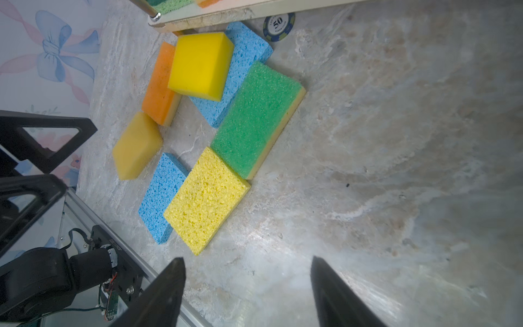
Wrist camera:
Input: is the pale yellow sponge at (213, 190) over 20 centimetres wide
Output: No
Input: Farther one, the pale yellow sponge at (213, 190) or the dark green sponge at (269, 96)? Use a full sentence.
Output: From the camera's viewpoint, the farther of the pale yellow sponge at (213, 190) and the dark green sponge at (269, 96) is the pale yellow sponge.
Input: Does the dark green sponge at (269, 96) fit in 15 centimetres of space side to side?
Output: Yes
Input: Depth-wise, which is further back, the orange sponge at (160, 102) or the round poker chip? Use a full sentence.
Output: Of the two, the orange sponge at (160, 102) and the round poker chip, the farther is the orange sponge.
Input: Roughly how far is the pale yellow sponge at (213, 190) from the orange sponge at (160, 102) in the actual scene? Use a full sentence.
Output: Between the pale yellow sponge at (213, 190) and the orange sponge at (160, 102), the distance is 17.2 centimetres.
